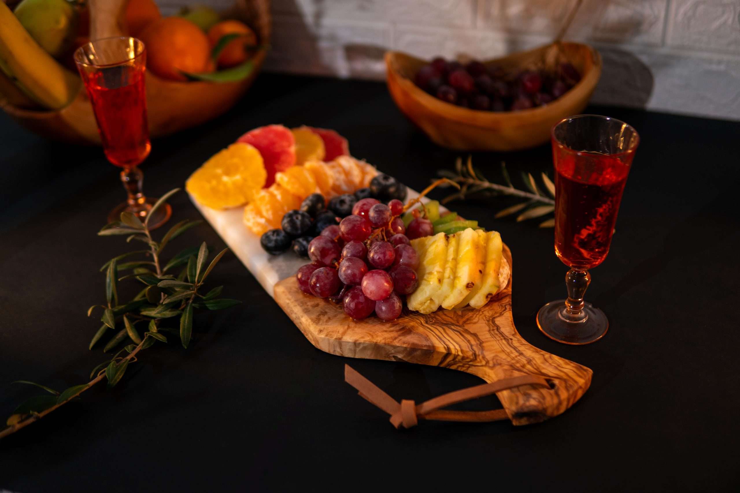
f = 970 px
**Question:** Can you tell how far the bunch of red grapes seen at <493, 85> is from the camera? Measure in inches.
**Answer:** From where the picture was taken, the bunch of red grapes seen at <493, 85> is about 33.5 inches away.

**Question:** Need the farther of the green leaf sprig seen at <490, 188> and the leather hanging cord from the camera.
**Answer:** Comparing the green leaf sprig seen at <490, 188> with the leather hanging cord, the object at greater depth is the green leaf sprig.

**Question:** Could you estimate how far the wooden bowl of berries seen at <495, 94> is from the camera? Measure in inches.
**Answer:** From the viewpoint of this photo, the wooden bowl of berries seen at <495, 94> is 33.5 inches away.

